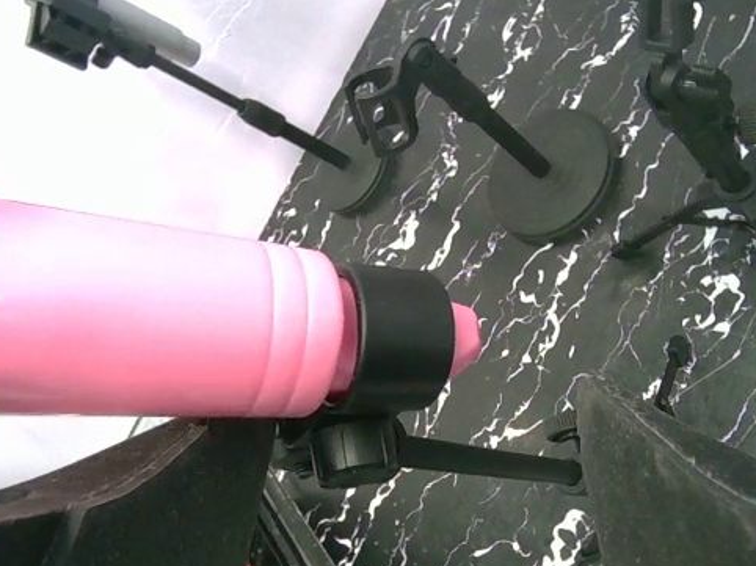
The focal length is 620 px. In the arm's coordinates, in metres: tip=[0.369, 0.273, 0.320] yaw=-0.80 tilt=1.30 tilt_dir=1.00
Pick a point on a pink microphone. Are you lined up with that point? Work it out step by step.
Pink microphone: pixel (66, 314)
Spot straight below the gripper: (426, 387)
Error right in the picture ≈ 0.006 m, ignoring height (the point only appears left of the landing spot because of the viewpoint)
Error up in the picture ≈ -0.006 m, ignoring height (the point only appears above the landing spot because of the viewpoint)
Picture right, in the arm's axes = (cos(yaw), sin(yaw)) = (cos(-0.80), sin(-0.80)) = (0.697, -0.717)
Picture up, in the arm's axes = (-sin(yaw), cos(yaw)) = (0.717, 0.697)
Move = error right × picture right + error up × picture up = 0.006 × (0.697, -0.717) + (-0.006) × (0.717, 0.697) = (0.000, -0.008) m
New position = tip + move = (0.369, 0.273) + (0.000, -0.008) = (0.369, 0.265) m
Distance to move = √(0.000² + (-0.008)²) = 0.008 m
Lined up (within 0.02 m)? 0.008 < 0.02, so yes
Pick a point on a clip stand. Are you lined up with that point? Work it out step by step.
Clip stand: pixel (551, 170)
Spot straight below the gripper: (426, 387)
Error right in the picture ≈ -0.103 m, ignoring height (the point only appears right of the landing spot because of the viewpoint)
Error up in the picture ≈ 0.242 m
Picture right, in the arm's axes = (cos(yaw), sin(yaw)) = (cos(-0.80), sin(-0.80)) = (0.697, -0.717)
Picture up, in the arm's axes = (-sin(yaw), cos(yaw)) = (0.717, 0.697)
Move = error right × picture right + error up × picture up = -0.103 × (0.697, -0.717) + 0.242 × (0.717, 0.697) = (0.102, 0.243) m
New position = tip + move = (0.369, 0.273) + (0.102, 0.243) = (0.471, 0.516) m
Distance to move = √(0.102² + 0.243²) = 0.264 m
Lined up (within 0.02 m)? 0.264 ≥ 0.02, so no
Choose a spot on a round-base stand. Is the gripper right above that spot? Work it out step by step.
Round-base stand: pixel (545, 209)
Spot straight below the gripper: (426, 387)
Error right in the picture ≈ -0.112 m, ignoring height (the point only appears right of the landing spot because of the viewpoint)
Error up in the picture ≈ 0.211 m
Picture right, in the arm's axes = (cos(yaw), sin(yaw)) = (cos(-0.80), sin(-0.80)) = (0.697, -0.717)
Picture up, in the arm's axes = (-sin(yaw), cos(yaw)) = (0.717, 0.697)
Move = error right × picture right + error up × picture up = -0.112 × (0.697, -0.717) + 0.211 × (0.717, 0.697) = (0.073, 0.227) m
New position = tip + move = (0.369, 0.273) + (0.073, 0.227) = (0.442, 0.500) m
Distance to move = √(0.073² + 0.227²) = 0.238 m
Lined up (within 0.02 m)? 0.238 ≥ 0.02, so no
